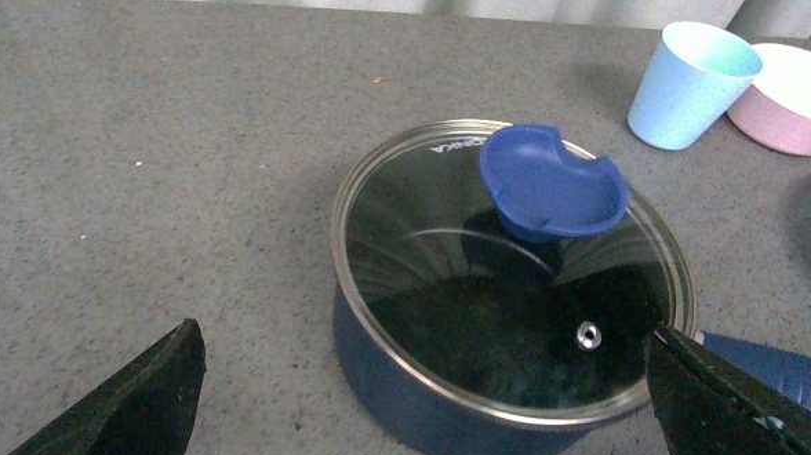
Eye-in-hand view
Prompt: Poking the lid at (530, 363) so it moves away from the image's vertical centre line: left or right side?
a) left
b) right
Response: a

Prompt: Turn this photo 90° to the right: does the cup end up below or above the lid?
a) below
b) above
Response: a

Prompt: Does the cup come after or before the image centre in a right-to-left scan?
a) before
b) after
Response: a

Prompt: Treating the image as a 2D array with row 0 at the bottom, is the cup in a higher-numbered row than the lid?
a) yes
b) no
Response: a

Prompt: If the image is covered over from the top downward, is the lid hidden before the cup?
a) yes
b) no
Response: b

